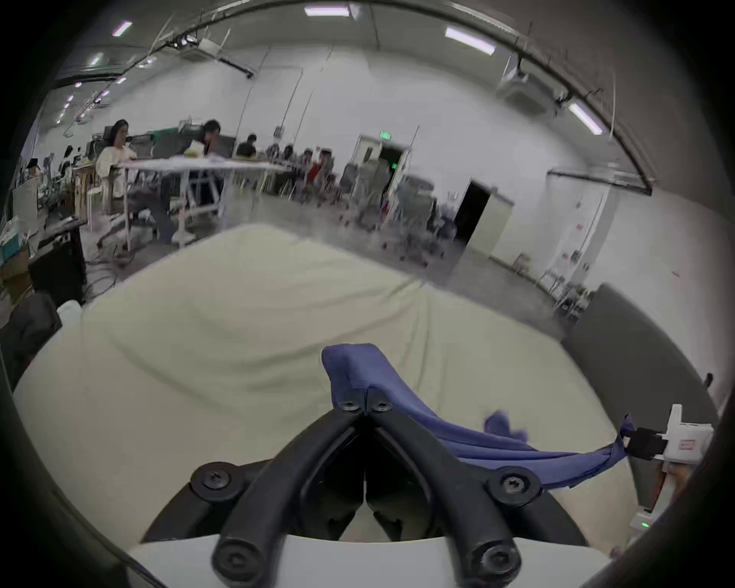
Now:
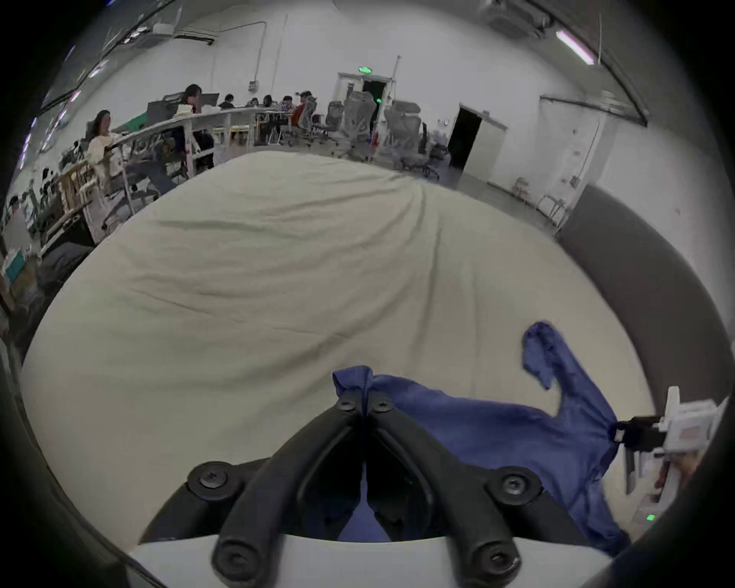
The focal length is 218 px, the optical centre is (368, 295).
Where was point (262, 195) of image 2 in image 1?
[218, 307]
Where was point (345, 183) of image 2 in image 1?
[329, 291]
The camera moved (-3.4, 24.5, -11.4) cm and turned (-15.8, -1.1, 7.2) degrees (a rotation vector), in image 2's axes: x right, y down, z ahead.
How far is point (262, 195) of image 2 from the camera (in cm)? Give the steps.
Same point in image 1: (218, 307)
Lens distortion: too large to triangulate
Depth by eye ~ 55.4 cm
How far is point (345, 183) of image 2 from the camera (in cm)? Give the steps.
Same point in image 1: (329, 291)
Lens distortion: too large to triangulate
Depth by eye ~ 75.2 cm
